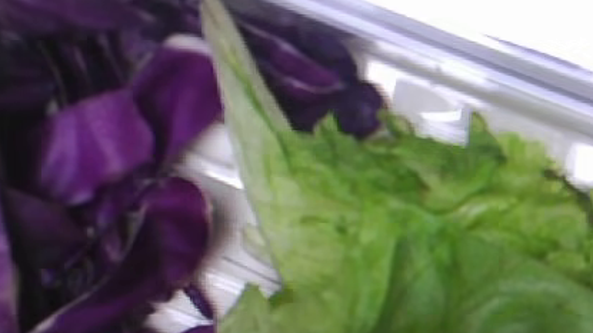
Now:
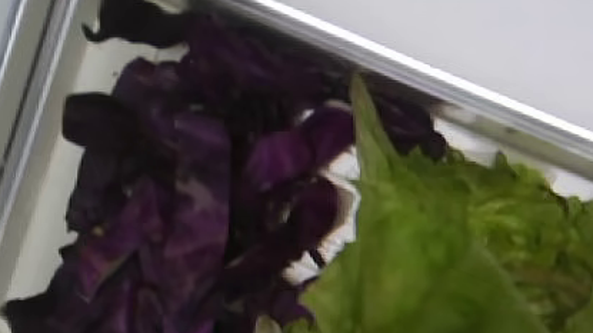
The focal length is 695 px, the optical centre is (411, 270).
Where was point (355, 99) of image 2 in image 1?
[211, 33]
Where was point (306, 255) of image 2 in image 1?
[179, 293]
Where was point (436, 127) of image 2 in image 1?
[364, 74]
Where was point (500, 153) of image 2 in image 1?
[476, 116]
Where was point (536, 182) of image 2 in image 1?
[539, 164]
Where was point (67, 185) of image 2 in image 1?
out of view
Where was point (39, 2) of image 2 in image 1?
out of view
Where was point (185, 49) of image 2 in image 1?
out of view
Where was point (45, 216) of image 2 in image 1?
out of view
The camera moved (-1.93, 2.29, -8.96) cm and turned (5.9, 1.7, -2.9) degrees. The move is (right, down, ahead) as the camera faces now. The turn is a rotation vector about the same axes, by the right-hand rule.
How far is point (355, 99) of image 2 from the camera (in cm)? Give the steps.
In image 1: (211, 33)
Lens distortion: small
With the camera's turn undone = (211, 33) rotated by (-5.9, -1.7, 2.9) degrees = (205, 99)
Parallax in x = 205 - 355 = -150 px
Pixels from centre = 205 - 411 = -206 px
Depth = (focal length · move right - pixels from centre · move ahead) / parallax = (695 · (-1.93) - (-206) · (-8.96)) / (-150) = (-1341.35 - 1845.76) / (-150) = -3187.11 / (-150) = 21.2 cm
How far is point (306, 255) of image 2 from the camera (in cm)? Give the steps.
In image 1: (179, 293)
Lens distortion: small
With the camera's turn undone = (179, 293) rotated by (-5.9, -1.7, 2.9) degrees = (151, 353)
Parallax in x = 151 - 306 = -155 px
Pixels from centre = 151 - 411 = -260 px
Depth = (focal length · move right - pixels from centre · move ahead) / parallax = (695 · (-1.93) - (-260) · (-8.96)) / (-155) = (-1341.35 - 2329.6) / (-155) = -3670.95 / (-155) = 23.7 cm
